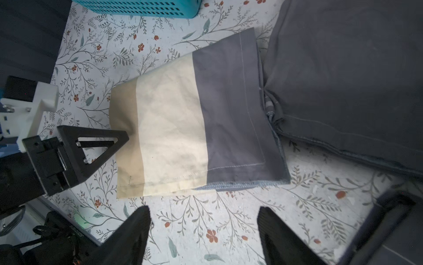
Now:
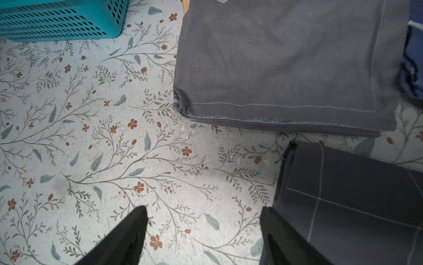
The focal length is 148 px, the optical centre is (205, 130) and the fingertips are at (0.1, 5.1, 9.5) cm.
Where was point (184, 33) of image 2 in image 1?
[283, 26]
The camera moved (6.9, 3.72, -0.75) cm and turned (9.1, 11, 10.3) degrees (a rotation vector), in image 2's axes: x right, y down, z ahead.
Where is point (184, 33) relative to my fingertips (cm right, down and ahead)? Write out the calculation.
Same point in image 1: (283, 26)
Lens distortion: small
Without the rotation = (283, 26) rotated by (-9.1, -11, -10.3) degrees = (230, 55)
Parallax in x = 230 − 184 = 46 px
Pixels from centre = 230 − 205 = 25 px
Depth = (focal length × move right − pixels from centre × move ahead) / parallax = (148 × 6.9 − 25 × (-0.75)) / 46 = (1021.2 − (-18.75)) / 46 = 1039.95 / 46 = 22.6 cm
Right of the camera ≈ -3.2 cm
Down from the camera ≈ -13.7 cm
From the fingertips = (right, down, depth) − fingertips = (-3.2, -13.7, 22.6) − (0.1, 5.1, 9.5) = (-3.3, -18.8, 13.1) cm
Would closing now pinch that exact spot? no
